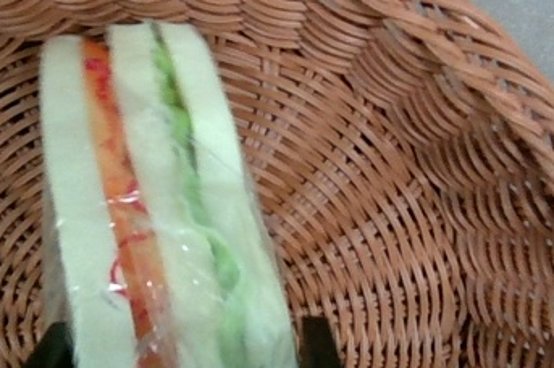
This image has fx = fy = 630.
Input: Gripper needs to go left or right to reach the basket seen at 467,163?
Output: Confirmed: right.
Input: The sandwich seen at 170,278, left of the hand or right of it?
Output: That's left.
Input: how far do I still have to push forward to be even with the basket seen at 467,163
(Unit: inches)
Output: 1.6 in along the approach axis.
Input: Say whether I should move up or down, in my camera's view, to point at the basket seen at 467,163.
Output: It's up.
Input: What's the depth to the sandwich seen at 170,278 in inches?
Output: Estimated at 5.3 in.
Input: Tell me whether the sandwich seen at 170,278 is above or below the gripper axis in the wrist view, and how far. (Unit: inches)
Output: Around 1.1 in up, I think.
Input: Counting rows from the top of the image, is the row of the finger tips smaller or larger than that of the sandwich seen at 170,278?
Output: The row number is larger for the finger tips.
